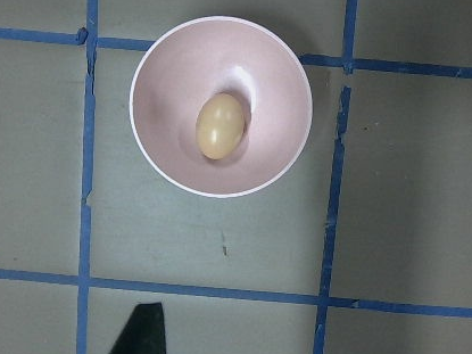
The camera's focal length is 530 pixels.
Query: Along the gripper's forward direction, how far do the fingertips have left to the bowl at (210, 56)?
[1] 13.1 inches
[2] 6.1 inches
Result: 1
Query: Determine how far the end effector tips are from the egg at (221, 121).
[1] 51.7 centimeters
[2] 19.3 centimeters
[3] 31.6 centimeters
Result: 3
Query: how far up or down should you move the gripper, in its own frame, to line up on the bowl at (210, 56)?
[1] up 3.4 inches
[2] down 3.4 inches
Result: 1
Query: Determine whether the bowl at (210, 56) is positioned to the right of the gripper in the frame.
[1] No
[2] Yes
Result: 1
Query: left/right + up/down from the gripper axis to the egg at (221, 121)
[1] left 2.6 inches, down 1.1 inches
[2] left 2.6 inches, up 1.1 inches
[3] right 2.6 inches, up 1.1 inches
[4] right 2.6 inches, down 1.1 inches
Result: 2
